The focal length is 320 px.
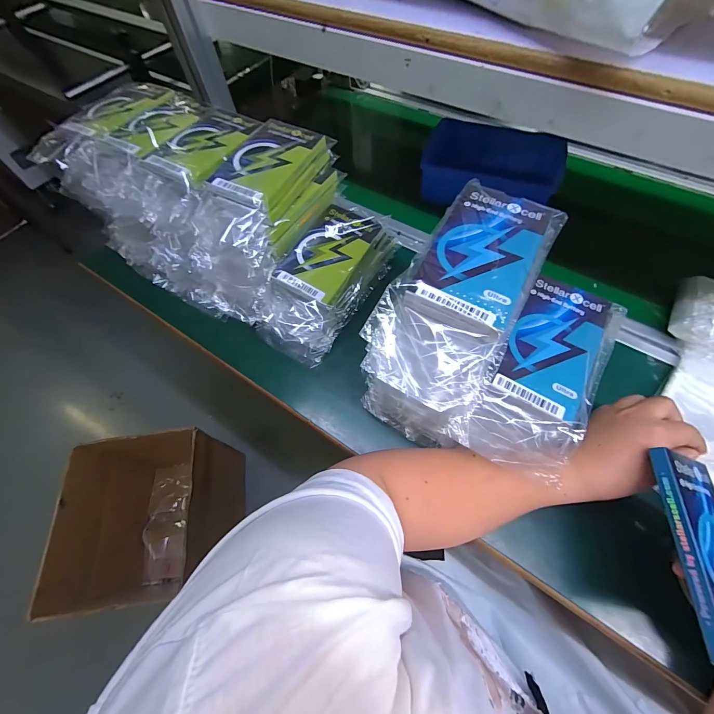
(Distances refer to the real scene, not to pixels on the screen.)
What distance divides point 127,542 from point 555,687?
1.060 meters

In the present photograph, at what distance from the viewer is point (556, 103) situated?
29.5 centimetres

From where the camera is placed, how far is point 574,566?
35.4 centimetres

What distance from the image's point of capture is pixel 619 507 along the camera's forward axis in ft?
1.081

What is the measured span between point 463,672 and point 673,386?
37.5cm

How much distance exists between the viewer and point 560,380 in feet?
0.893

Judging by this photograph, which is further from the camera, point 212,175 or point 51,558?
point 51,558

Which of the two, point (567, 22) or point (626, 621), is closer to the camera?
point (567, 22)

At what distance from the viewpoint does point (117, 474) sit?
916 millimetres

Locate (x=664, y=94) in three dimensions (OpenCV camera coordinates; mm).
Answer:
(243, -207, 252)

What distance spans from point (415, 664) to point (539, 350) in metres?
0.241

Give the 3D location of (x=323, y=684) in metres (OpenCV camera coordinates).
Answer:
(-0.011, 0.112, 0.109)

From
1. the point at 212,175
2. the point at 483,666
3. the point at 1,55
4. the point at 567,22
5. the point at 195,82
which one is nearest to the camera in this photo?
the point at 483,666

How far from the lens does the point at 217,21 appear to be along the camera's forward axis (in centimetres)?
42.8

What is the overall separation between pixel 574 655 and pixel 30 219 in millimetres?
2387

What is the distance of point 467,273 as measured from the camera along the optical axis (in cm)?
24.6

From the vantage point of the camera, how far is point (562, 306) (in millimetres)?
300

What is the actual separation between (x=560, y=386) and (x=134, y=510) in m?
1.163

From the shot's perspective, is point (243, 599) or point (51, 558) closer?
point (243, 599)

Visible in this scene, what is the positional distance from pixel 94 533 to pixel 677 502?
3.710ft

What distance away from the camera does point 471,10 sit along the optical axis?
31.5cm

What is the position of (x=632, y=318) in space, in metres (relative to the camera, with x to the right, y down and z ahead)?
(0.373, -0.052, 0.433)

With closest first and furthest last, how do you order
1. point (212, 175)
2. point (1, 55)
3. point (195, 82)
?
1. point (212, 175)
2. point (195, 82)
3. point (1, 55)
